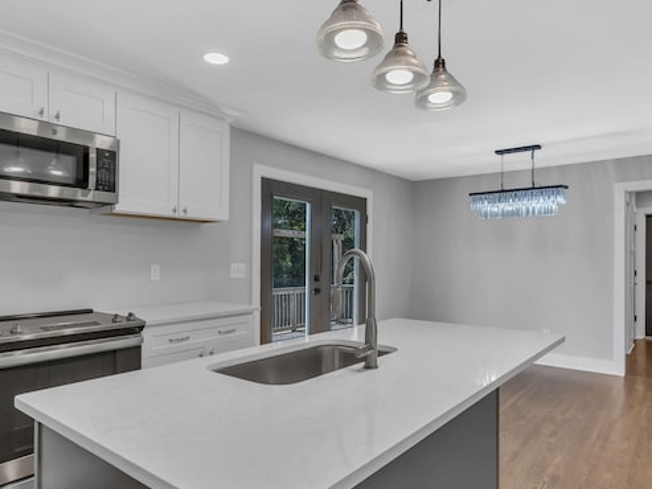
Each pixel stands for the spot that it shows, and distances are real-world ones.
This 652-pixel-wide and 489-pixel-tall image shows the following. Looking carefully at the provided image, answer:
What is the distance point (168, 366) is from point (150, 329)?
117cm

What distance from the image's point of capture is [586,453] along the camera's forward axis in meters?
3.05

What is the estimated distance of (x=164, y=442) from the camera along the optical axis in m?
1.00

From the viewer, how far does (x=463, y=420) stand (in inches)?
77.2

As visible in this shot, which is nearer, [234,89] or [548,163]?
[234,89]

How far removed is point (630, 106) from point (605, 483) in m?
2.47

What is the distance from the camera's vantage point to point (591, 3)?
2042 mm

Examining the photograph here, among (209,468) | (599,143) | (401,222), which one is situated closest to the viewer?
(209,468)

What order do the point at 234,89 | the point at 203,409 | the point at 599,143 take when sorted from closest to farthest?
the point at 203,409 → the point at 234,89 → the point at 599,143

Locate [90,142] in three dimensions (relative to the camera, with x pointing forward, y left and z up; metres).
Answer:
(2.66, 1.32, 0.57)

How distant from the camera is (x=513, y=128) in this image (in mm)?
3962

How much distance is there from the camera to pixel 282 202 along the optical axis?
4.50 metres

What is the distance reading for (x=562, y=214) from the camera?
17.6 ft

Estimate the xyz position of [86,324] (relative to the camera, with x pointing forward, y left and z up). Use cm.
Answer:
(250, 127, -42)

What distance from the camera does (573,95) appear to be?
3156 millimetres

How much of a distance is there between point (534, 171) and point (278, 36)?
4.17 meters

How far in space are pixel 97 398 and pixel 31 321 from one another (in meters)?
1.60

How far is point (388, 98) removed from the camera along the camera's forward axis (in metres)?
3.27

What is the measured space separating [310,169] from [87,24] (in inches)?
106

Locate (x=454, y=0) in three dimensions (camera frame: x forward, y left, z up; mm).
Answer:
(2030, -542, 1032)

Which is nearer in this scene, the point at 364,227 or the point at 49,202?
the point at 49,202

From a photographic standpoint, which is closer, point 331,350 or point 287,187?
point 331,350

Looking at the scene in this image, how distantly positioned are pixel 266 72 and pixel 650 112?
2.80 meters
